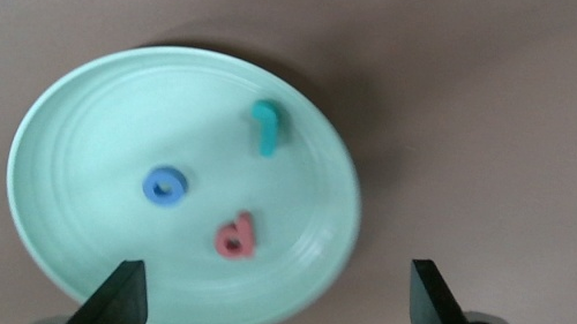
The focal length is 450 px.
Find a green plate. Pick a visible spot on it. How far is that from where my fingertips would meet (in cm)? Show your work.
Where the fingertips would meet: pixel (280, 269), depth: about 16.4 cm
Green plate: pixel (136, 112), depth: about 25.5 cm
Ahead = object depth - fingertip depth = 25.5 - 16.4 = 9.1 cm
Right of the fingertips: about -8.8 cm
Down from the fingertips: about -5.6 cm
Total distance = sqrt(ahead^2 + right^2 + down^2) = sqrt(9.1^2 + (-8.8)^2 + (-5.6)^2) = 13.8 cm
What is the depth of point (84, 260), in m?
0.28
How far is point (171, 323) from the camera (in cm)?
29.3
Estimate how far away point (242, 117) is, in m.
0.26
